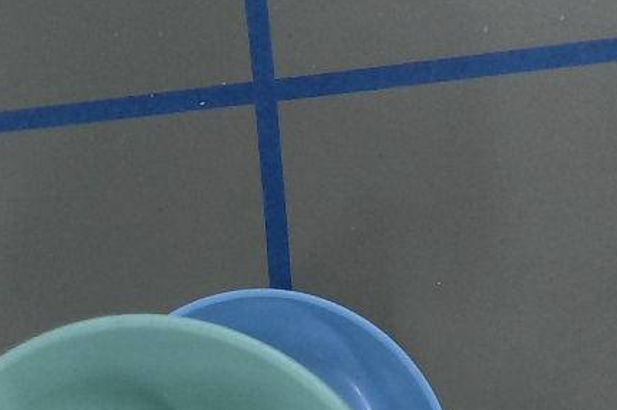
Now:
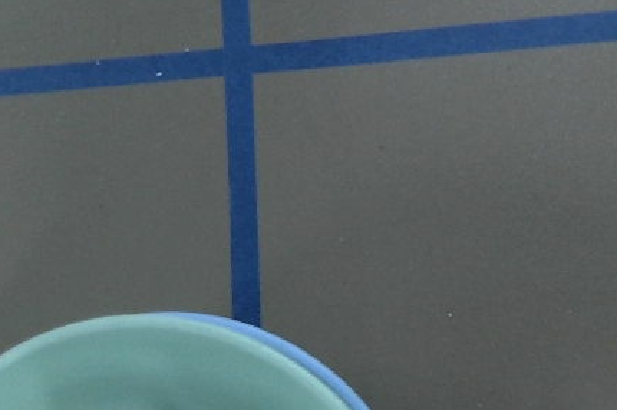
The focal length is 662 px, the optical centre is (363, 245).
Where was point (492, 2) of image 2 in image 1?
[463, 40]
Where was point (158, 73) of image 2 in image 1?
[201, 103]
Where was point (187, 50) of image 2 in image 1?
[223, 84]
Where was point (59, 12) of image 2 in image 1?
[118, 55]
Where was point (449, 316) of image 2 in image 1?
[439, 284]
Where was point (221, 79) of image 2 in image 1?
[252, 106]
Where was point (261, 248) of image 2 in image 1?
[291, 238]
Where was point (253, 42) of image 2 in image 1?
[276, 76]
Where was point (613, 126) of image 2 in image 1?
[558, 134]
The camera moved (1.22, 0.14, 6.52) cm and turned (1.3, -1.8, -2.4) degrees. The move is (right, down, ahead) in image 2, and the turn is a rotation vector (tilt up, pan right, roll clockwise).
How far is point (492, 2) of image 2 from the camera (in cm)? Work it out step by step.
In image 1: (463, 40)
Lens distortion: small
With the camera's turn undone = (463, 40) rotated by (-1.3, 1.8, 2.4) degrees = (492, 60)
Parallax in y = 60 − 2 = 58 px
Pixels from centre = 60 − 245 = -185 px
Depth = (focal length × move down − pixels from centre × move ahead) ÷ parallax = (662 × 0.14 − (-185) × 6.52) ÷ 58 = (92.68 − (-1206.2)) ÷ 58 = 1298.88 ÷ 58 = 22.4 cm
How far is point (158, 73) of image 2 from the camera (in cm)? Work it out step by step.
In image 1: (201, 103)
Lens distortion: small
With the camera's turn undone = (201, 103) rotated by (-1.3, 1.8, 2.4) degrees = (229, 113)
Parallax in x = 229 − 158 = 71 px
Pixels from centre = 229 − 363 = -134 px
Depth = (focal length × move right − pixels from centre × move ahead) ÷ parallax = (662 × 1.22 − (-134) × 6.52) ÷ 71 = (807.64 − (-873.68)) ÷ 71 = 1681.32 ÷ 71 = 23.7 cm
